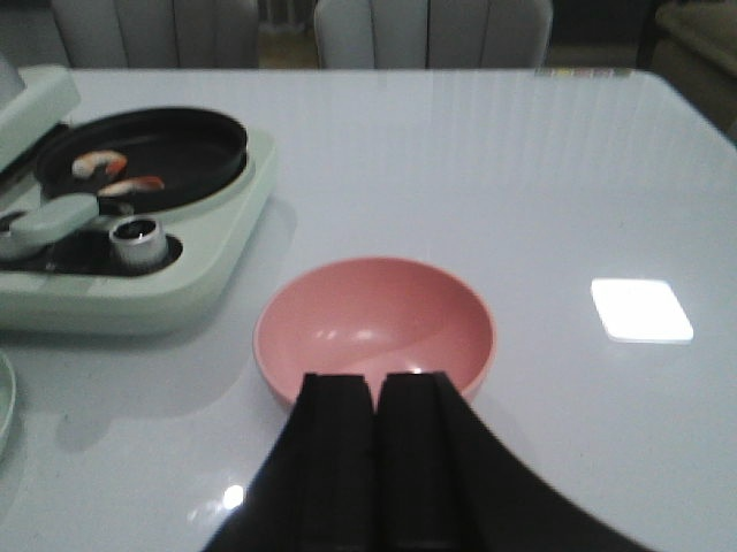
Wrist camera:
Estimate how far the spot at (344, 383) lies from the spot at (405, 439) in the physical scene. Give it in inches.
~0.7 in
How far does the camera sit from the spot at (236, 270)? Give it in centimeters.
47.0 cm, roughly.
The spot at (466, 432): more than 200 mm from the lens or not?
No.
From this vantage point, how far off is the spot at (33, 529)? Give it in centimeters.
Roughly 29.0 cm from the viewpoint.
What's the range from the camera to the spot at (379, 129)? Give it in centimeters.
Estimated at 70.5 cm.
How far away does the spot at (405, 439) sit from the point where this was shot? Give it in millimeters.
Roughly 89 mm.
